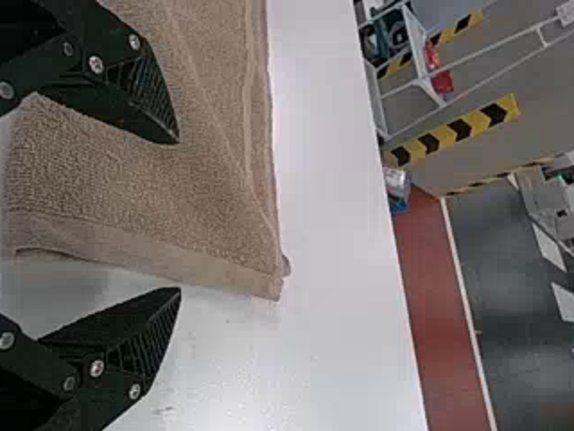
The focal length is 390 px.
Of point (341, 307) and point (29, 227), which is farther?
point (341, 307)

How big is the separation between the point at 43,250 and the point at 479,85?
2191 mm

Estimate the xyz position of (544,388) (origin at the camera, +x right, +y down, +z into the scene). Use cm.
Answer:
(248.8, 168.0, 353.1)

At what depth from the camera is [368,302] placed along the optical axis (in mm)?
358

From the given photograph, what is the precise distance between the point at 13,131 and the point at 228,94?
14.0cm

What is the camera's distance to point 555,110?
1.892 metres

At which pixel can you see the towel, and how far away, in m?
(133, 180), 0.214 m

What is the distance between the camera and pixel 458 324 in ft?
8.125

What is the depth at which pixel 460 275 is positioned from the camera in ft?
9.071

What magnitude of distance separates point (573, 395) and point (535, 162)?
362.4 cm

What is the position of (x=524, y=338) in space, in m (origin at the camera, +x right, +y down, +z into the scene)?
(2.294, 1.190, 3.549)

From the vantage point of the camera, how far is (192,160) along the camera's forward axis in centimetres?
23.7

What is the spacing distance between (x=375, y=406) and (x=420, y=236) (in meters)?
2.293

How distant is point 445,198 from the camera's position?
10.037 feet

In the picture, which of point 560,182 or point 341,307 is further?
point 560,182

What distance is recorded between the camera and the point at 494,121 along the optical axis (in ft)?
6.429

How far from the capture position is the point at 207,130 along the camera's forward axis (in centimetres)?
24.4

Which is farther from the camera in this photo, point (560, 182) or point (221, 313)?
point (560, 182)
